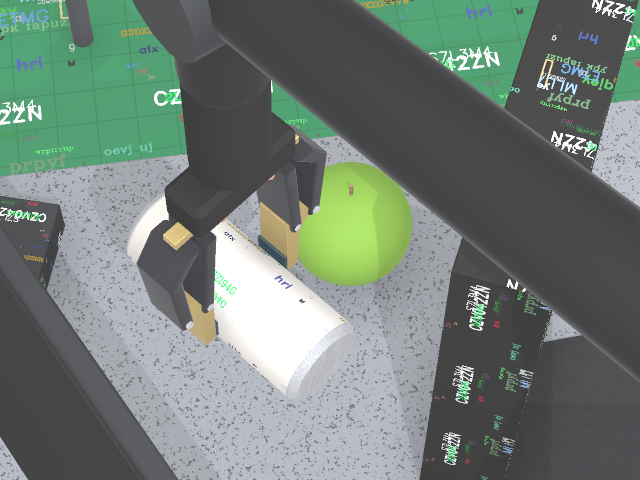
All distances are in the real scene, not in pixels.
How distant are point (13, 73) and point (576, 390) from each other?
1.307 meters

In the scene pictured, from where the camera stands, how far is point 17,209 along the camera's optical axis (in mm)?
1113

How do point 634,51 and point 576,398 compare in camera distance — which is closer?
point 576,398

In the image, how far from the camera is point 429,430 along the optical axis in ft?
3.195

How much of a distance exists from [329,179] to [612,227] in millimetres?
572

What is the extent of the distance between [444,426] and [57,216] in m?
0.319

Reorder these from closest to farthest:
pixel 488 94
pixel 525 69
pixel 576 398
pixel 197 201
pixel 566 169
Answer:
1. pixel 566 169
2. pixel 197 201
3. pixel 525 69
4. pixel 576 398
5. pixel 488 94

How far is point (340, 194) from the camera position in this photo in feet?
3.496

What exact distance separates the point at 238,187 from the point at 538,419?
0.364 metres

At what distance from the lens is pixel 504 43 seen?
7.329 ft

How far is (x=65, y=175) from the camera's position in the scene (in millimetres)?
1162

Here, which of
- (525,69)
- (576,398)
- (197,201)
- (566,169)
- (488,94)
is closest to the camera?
(566,169)

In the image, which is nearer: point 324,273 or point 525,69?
point 525,69

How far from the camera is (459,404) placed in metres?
0.931

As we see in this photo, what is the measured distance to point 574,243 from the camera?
0.513m

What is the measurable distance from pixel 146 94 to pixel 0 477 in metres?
1.192

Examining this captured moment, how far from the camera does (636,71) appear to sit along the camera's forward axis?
2211 mm

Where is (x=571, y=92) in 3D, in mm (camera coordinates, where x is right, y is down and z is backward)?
(131, -77, -858)

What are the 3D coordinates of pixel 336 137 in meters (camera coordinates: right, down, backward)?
(0.012, -0.073, -1.179)

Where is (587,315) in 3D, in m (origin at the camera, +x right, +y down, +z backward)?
(0.083, 0.023, -0.509)

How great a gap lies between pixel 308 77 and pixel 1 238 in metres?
0.135

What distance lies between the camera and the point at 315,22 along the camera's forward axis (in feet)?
1.979

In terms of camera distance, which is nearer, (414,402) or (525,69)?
(525,69)
